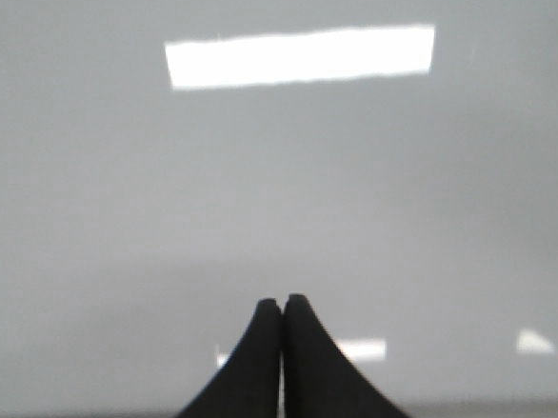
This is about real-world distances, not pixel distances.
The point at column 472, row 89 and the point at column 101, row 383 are twenty-two centimetres apart.
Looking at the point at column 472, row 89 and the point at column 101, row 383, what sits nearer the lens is the point at column 101, row 383.
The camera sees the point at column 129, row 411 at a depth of twenty centimetres.
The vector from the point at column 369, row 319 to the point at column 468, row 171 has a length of nine centimetres.
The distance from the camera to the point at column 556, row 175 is twenty-three centimetres.
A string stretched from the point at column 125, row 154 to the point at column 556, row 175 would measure twenty-one centimetres.
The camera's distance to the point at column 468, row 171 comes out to twenty-three centimetres.
